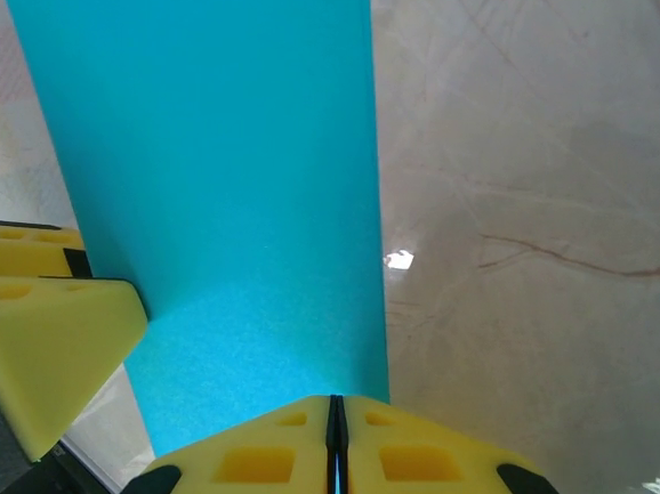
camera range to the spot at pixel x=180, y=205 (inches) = 4
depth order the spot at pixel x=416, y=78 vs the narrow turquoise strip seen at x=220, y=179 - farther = narrow turquoise strip seen at x=220, y=179
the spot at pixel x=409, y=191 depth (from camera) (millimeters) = 69
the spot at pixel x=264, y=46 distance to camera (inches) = 3
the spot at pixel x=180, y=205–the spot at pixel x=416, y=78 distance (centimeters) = 6
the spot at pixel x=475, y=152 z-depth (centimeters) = 6
